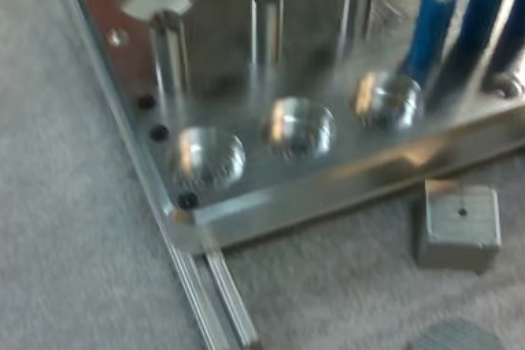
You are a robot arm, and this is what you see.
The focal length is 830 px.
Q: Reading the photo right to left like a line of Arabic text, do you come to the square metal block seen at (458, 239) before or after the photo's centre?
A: before
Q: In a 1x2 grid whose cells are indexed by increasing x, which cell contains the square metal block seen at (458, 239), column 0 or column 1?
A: column 1
